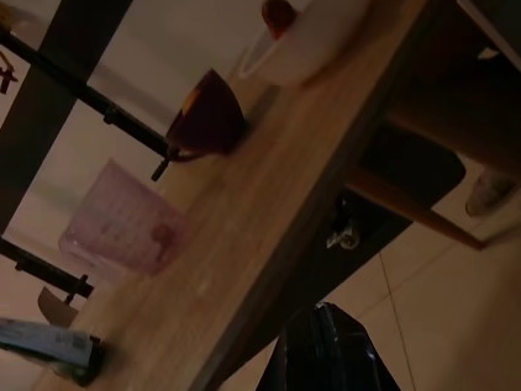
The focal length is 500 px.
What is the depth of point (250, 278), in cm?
32.4
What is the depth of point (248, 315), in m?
0.321
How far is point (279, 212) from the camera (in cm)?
33.6
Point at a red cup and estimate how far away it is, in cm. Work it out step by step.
Position in the image: (208, 107)
Edge pixels: (188, 152), (233, 91)
Apparent size = √((233 − 188)² + (152 − 91)²) = 76 px
True size ≈ 7.3 cm
Distance = focal length × true size / apparent size = 500 × 7.3 / 76 = 48.0 cm
